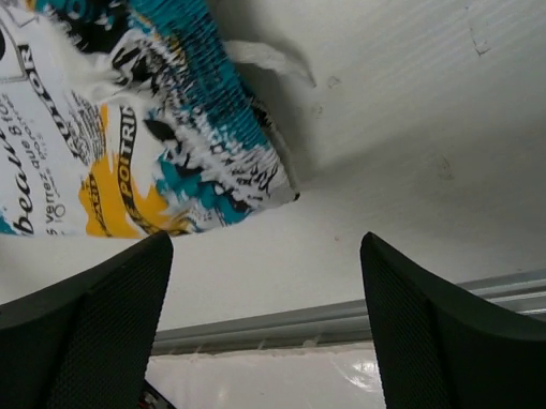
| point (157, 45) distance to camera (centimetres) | 14.5 |
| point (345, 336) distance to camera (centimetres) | 25.8 |
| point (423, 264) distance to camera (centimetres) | 18.9 |
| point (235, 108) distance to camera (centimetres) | 15.8 |
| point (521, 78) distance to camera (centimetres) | 12.5 |
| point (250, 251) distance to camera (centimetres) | 24.3 |
